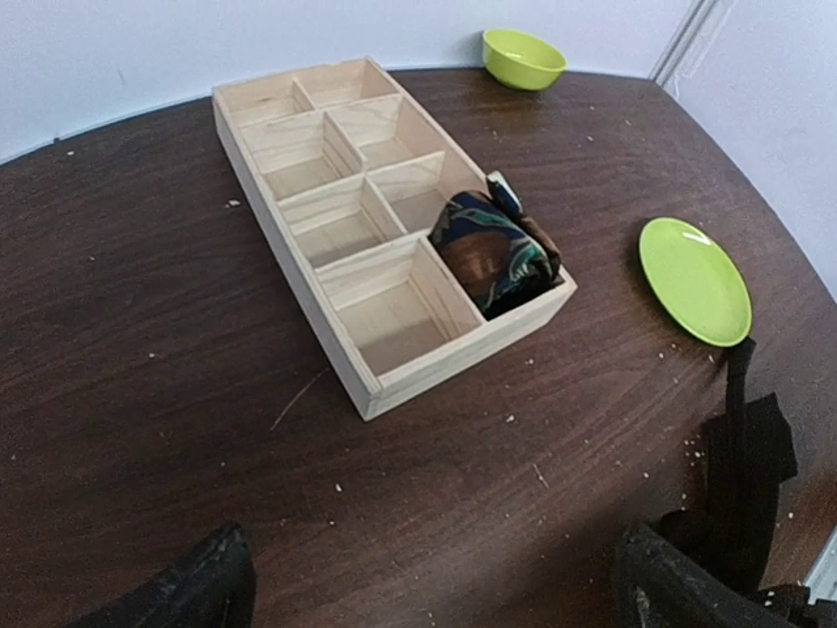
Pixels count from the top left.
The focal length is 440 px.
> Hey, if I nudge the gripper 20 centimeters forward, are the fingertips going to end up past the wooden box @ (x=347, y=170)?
No
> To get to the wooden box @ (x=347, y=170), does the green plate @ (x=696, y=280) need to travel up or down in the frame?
up
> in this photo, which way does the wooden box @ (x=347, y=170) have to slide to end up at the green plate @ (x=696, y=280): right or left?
right
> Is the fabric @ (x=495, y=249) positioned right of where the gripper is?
Yes
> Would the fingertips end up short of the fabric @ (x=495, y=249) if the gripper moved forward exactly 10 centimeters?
Yes
